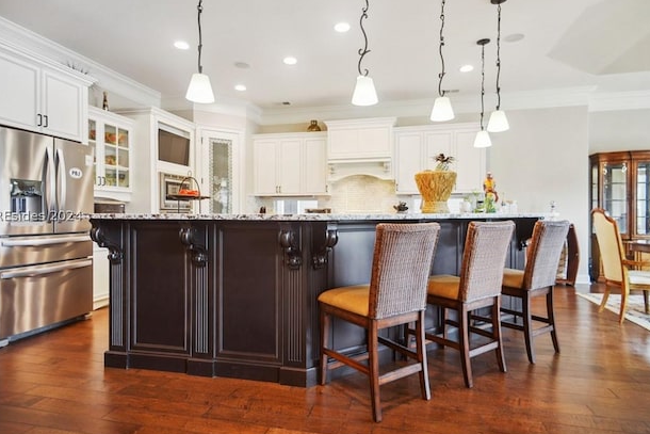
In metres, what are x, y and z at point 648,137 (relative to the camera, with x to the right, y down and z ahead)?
(4.89, -1.21, 5.39)

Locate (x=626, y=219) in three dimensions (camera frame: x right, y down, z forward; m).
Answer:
(4.37, 0.03, 5.20)

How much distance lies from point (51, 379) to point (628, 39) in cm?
600

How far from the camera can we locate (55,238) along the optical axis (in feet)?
10.7

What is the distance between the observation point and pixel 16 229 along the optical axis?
2.98 metres

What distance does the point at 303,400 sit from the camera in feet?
6.54

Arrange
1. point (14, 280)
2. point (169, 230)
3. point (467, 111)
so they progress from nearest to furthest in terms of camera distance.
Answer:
point (169, 230), point (14, 280), point (467, 111)

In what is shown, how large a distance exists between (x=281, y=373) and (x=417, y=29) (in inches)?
125

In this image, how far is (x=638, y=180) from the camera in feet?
16.8

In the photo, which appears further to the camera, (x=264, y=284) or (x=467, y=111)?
(x=467, y=111)

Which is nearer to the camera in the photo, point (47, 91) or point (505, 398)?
point (505, 398)

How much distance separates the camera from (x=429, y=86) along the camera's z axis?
4988 mm

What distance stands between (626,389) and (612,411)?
13.3 inches

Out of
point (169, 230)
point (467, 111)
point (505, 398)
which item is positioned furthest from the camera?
point (467, 111)

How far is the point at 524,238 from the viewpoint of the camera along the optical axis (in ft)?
10.6

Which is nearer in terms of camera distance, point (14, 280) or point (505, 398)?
point (505, 398)

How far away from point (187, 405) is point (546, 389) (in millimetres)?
2027

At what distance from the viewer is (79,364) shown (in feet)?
8.31

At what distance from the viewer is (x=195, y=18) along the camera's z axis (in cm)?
325

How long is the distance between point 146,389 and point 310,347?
99cm

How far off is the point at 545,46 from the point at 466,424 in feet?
12.6

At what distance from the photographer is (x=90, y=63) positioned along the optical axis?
4176 millimetres

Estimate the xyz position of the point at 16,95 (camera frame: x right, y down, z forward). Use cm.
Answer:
(-252, -99, 301)
